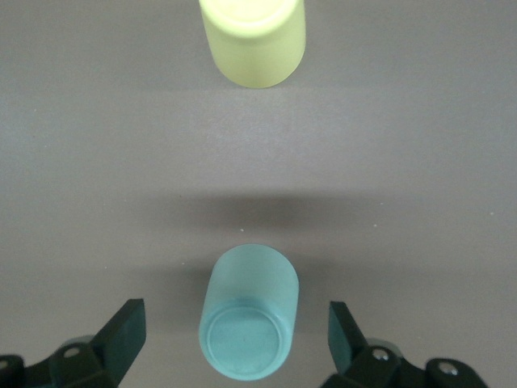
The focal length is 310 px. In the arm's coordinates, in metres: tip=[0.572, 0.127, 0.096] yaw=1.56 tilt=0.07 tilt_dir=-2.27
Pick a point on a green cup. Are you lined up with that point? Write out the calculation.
Green cup: at (248, 311)
Spot straight below the gripper: (243, 293)
Offset right in the picture ≈ 0.003 m
Offset up in the picture ≈ -0.008 m
Picture right, in the arm's axes = (cos(yaw), sin(yaw)) = (cos(1.56), sin(1.56)) = (0.011, 1.000)
Picture up, in the arm's axes = (-sin(yaw), cos(yaw)) = (-1.000, 0.011)
Move = offset right × picture right + offset up × picture up = 0.003 × (0.011, 1.000) + (-0.008) × (-1.000, 0.011) = (0.008, 0.003) m
Target = tip + move = (0.572, 0.127) + (0.008, 0.003) = (0.580, 0.130) m
Distance to move = √(0.008² + 0.003²) = 0.009 m
Lined up (within 0.02 m)? 0.009 < 0.02, so yes
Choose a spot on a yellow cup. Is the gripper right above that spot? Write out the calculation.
Yellow cup: at (253, 40)
Spot straight below the gripper: (243, 293)
Offset right in the picture ≈ 0.007 m
Offset up in the picture ≈ 0.145 m
Picture right, in the arm's axes = (cos(yaw), sin(yaw)) = (cos(1.56), sin(1.56)) = (0.011, 1.000)
Picture up, in the arm's axes = (-sin(yaw), cos(yaw)) = (-1.000, 0.011)
Move = offset right × picture right + offset up × picture up = 0.007 × (0.011, 1.000) + 0.145 × (-1.000, 0.011) = (-0.145, 0.009) m
Target = tip + move = (0.572, 0.127) + (-0.145, 0.009) = (0.427, 0.136) m
Distance to move = √((-0.145)² + 0.009²) = 0.145 m
Lined up (within 0.02 m)? 0.145 ≥ 0.02, so no
